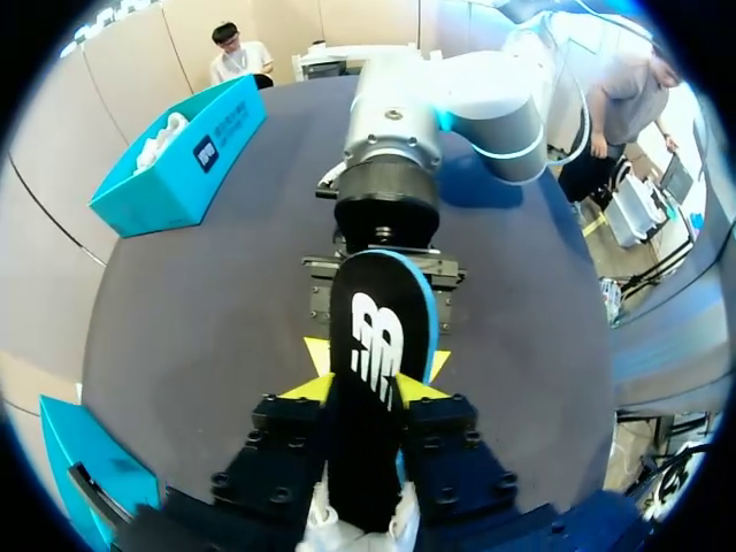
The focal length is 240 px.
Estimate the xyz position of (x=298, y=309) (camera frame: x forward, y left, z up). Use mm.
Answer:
(256, 73, -31)

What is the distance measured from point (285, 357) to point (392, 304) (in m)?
0.172

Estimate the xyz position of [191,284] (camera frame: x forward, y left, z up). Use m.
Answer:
(0.278, 0.245, -0.004)

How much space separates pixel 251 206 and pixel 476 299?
0.337 m

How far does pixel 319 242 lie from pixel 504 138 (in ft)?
0.805

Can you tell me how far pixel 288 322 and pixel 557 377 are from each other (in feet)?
1.042

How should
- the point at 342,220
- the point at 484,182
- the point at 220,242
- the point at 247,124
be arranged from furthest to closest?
the point at 247,124
the point at 484,182
the point at 220,242
the point at 342,220

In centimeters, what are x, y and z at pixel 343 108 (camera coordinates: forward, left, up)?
(46.0, 5.3, 40.2)

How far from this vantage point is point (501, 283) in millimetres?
257

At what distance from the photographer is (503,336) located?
231 millimetres

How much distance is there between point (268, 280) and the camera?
0.274 m

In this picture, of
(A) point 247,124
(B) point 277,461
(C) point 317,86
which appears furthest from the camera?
(C) point 317,86

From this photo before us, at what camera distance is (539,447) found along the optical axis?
0.554 ft

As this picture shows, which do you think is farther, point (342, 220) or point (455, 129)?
point (455, 129)

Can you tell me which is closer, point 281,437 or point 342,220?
point 281,437

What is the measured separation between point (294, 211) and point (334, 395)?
10.76 inches

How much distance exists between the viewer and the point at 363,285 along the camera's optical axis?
116 mm

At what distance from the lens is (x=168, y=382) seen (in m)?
0.219

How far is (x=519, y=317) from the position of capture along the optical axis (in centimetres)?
23.7

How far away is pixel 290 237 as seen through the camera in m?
0.299

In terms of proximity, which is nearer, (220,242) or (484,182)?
(220,242)

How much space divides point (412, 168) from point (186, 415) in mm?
344

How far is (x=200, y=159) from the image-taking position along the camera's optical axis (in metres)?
0.294
